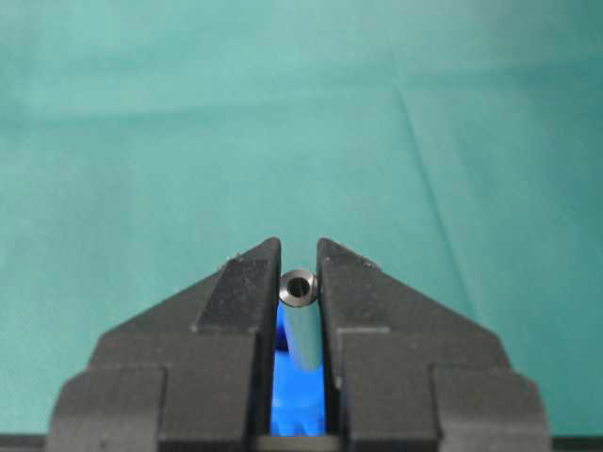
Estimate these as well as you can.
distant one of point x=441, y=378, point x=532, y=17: Point x=532, y=17
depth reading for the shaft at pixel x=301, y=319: 0.159m
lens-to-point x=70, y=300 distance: 0.278m
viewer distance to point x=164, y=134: 0.332m
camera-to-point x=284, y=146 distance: 0.327m
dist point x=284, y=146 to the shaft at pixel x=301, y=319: 0.182m
